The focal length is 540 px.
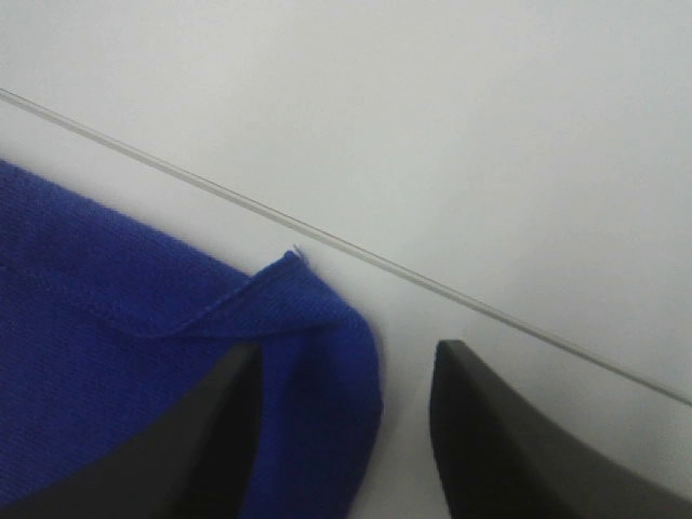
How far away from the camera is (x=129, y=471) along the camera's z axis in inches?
2.75

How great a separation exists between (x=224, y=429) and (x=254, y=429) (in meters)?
0.025

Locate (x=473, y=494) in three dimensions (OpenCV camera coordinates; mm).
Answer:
(22, 44, 95)

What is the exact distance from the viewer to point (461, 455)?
0.101 metres

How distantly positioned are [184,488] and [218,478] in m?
0.020

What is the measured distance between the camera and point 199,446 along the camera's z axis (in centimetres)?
7.7

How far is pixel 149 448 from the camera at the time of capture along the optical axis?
7.6 centimetres

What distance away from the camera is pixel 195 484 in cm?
7.2

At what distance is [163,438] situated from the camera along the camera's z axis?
0.079 metres

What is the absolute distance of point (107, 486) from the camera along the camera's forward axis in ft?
0.218

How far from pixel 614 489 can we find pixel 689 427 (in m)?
0.103

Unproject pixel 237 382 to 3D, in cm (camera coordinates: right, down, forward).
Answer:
(-1.9, 2.5, 9.7)

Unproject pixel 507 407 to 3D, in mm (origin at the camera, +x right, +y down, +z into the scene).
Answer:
(26, 27, 88)

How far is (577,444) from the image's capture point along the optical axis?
7.8 cm

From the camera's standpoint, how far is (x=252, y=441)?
0.362 feet
